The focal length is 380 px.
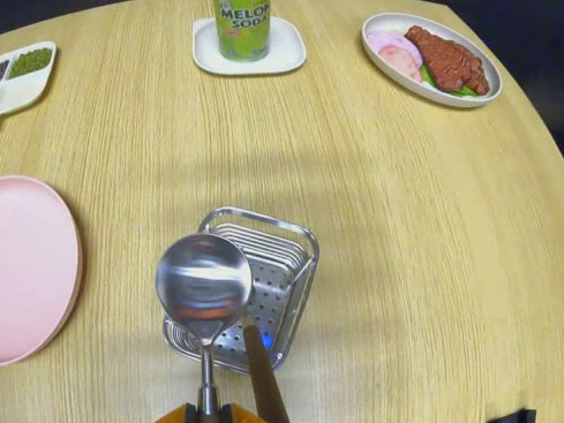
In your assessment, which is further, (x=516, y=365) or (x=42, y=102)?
(x=42, y=102)

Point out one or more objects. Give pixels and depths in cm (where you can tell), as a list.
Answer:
- brown handle (267, 386)
- spoon (204, 286): 14.6 cm
- pink plate (0, 270): 27.9 cm
- wire cutlery holder (270, 270)

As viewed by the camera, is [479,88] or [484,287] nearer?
[484,287]

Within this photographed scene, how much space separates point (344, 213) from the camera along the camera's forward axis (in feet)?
1.094

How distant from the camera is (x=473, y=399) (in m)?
0.266

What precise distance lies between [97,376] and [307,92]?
1.248 feet

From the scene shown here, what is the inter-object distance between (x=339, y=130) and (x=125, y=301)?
0.275 metres

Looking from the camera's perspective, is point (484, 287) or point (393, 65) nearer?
point (484, 287)

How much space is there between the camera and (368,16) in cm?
48.5

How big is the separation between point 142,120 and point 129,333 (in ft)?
0.821

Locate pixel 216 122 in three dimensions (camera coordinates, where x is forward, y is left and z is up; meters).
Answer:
(0.374, 0.064, 0.105)

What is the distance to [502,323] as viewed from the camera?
0.977 ft

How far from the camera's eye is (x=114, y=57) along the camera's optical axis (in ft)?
1.405

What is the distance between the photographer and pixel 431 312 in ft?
0.981

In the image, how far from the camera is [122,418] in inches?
9.37

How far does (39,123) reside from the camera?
37.2 cm

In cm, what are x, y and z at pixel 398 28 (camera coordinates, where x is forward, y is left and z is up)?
(46.1, -17.7, 30.0)

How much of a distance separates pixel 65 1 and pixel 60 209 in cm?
57.6
